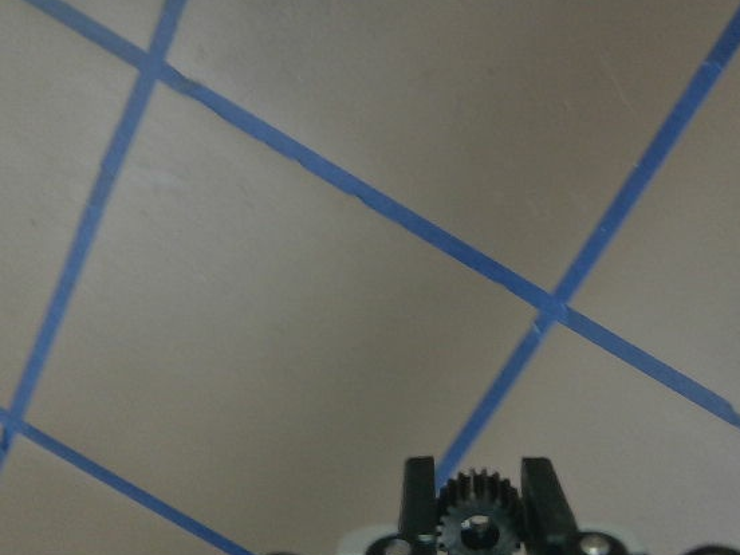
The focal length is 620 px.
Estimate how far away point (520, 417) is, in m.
0.34
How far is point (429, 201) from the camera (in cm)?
32.0
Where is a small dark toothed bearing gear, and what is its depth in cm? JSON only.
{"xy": [477, 503], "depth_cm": 13.6}
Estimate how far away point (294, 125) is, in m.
0.32
